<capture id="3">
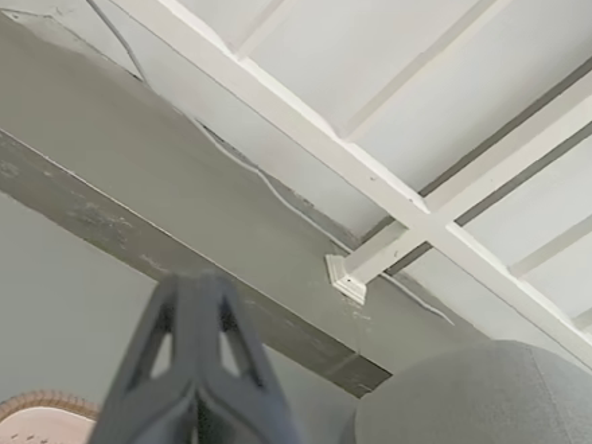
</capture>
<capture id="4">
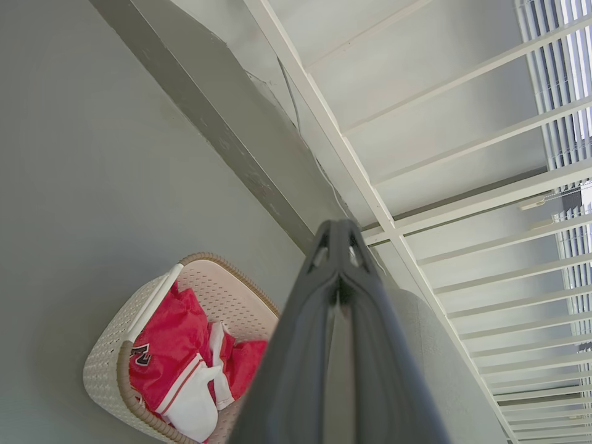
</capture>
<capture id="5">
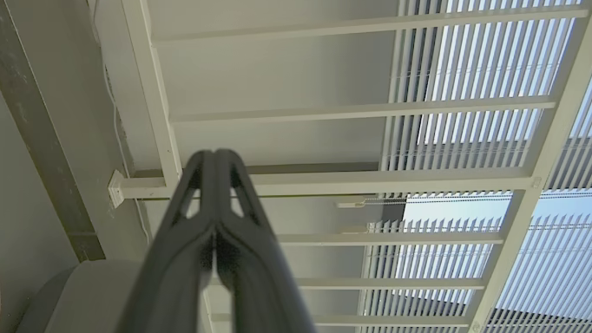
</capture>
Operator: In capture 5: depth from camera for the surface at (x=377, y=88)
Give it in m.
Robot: 1.149
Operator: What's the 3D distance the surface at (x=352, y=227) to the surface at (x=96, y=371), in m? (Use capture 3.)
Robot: 0.674
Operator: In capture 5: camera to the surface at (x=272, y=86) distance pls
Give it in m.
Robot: 1.141
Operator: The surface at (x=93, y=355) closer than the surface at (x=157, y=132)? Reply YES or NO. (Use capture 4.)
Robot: YES
